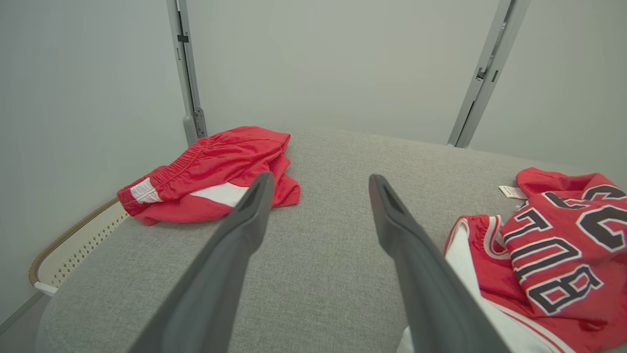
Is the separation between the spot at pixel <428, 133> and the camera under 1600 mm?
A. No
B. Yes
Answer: B.
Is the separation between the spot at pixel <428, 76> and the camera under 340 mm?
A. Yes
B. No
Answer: B.
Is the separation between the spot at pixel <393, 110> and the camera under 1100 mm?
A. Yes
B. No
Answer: A.
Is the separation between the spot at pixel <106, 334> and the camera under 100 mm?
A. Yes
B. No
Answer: B.
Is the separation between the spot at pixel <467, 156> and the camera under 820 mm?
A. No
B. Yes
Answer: B.
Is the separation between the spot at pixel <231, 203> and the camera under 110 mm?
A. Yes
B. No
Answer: B.
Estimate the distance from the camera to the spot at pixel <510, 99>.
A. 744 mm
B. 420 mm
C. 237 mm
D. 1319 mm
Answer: A.
